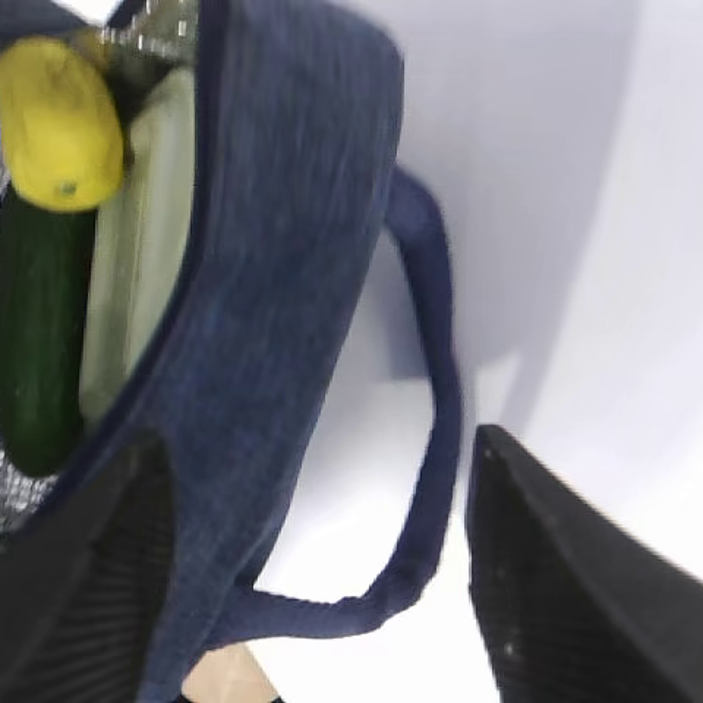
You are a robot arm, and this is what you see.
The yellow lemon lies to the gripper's left.
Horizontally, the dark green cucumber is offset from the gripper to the left.
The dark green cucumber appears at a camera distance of 304 millimetres.
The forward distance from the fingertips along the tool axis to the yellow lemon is 164 millimetres.
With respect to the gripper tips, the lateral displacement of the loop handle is 44 millimetres right.
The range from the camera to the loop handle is 247 millimetres.
